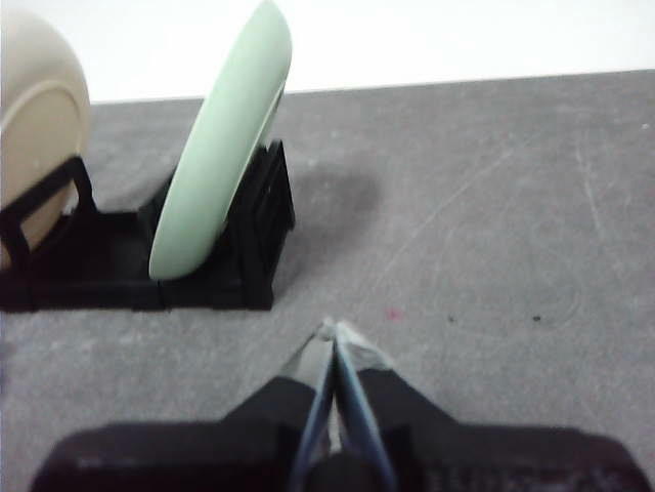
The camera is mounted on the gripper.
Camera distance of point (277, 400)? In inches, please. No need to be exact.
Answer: 3
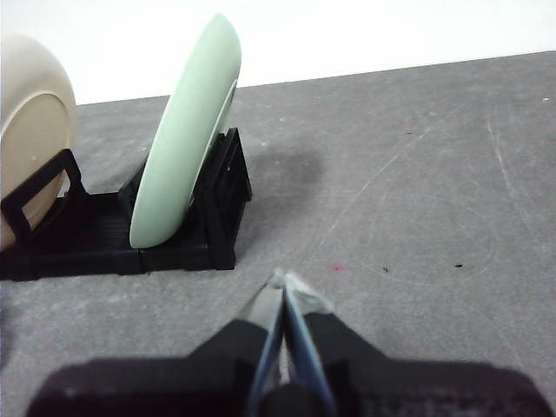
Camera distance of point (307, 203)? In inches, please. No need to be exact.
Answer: 15
